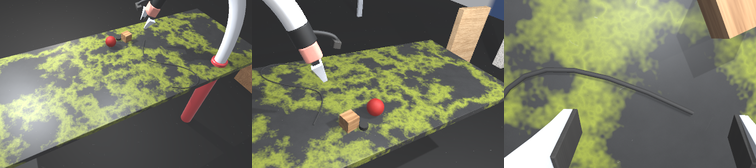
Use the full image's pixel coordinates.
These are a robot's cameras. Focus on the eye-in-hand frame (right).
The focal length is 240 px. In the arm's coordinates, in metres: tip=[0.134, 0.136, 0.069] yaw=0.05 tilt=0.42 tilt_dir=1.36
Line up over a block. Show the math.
Block: pixel (737, 3)
Spot straight below the gripper: (640, 72)
Error right in the picture ~ 0.081 m
Error up in the picture ~ 0.070 m
Picture right, in the arm's axes = (cos(yaw), sin(yaw)) = (cos(0.05), sin(0.05)) = (0.999, 0.050)
Picture up, in the arm's axes = (-sin(yaw), cos(yaw)) = (-0.050, 0.999)
Move = error right * picture right + error up * picture up = 0.081 * (0.999, 0.050) + 0.070 * (-0.050, 0.999) = (0.077, 0.074) m
Goal = tip + move = (0.134, 0.136) + (0.077, 0.074) = (0.211, 0.210) m
Length of the move = sqrt(0.077**2 + 0.074**2) = 0.107 m
Lined up to begin with (within 0.02 m)? 0.107 >= 0.02, so no
